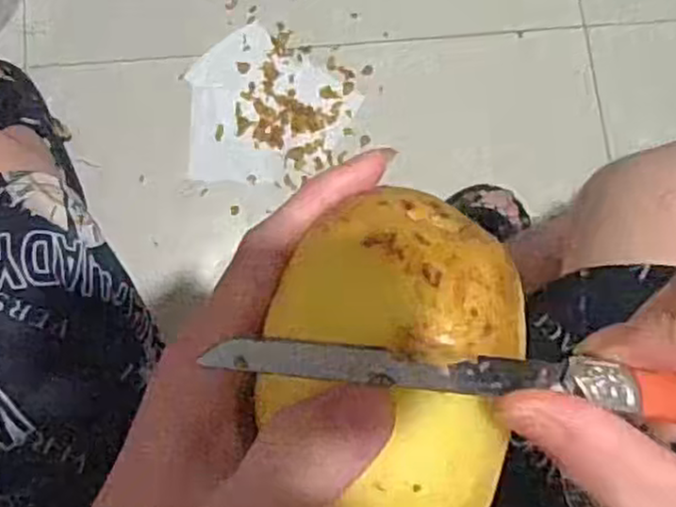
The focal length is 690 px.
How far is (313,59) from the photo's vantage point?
3.216 ft

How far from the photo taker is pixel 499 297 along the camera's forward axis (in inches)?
7.63

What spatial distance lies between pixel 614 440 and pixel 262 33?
2.894 feet

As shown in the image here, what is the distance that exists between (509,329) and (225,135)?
0.800 m

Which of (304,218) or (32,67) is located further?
(32,67)

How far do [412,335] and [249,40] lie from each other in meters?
0.861

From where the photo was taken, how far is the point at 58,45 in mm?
917

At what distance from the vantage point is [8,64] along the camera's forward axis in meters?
0.858

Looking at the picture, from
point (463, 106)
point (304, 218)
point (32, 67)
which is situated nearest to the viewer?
point (304, 218)

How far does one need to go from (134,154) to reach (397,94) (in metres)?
0.382

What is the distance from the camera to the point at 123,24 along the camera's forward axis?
94.6 cm

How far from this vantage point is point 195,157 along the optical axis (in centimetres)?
93.9

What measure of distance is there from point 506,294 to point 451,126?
33.44 inches

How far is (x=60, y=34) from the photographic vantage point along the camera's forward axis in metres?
0.923

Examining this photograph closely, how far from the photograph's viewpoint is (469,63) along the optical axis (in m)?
1.030

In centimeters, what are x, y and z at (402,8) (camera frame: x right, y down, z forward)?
(9.2, -36.4, 101.8)

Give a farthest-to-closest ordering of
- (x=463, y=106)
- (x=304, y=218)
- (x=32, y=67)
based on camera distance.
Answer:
(x=463, y=106) → (x=32, y=67) → (x=304, y=218)

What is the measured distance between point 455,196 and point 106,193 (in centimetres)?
47.6

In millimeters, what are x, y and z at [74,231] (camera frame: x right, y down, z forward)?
(-167, -14, 418)

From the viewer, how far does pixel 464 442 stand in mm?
192

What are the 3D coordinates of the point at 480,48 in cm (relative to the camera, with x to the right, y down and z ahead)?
(20.1, -30.2, 103.0)
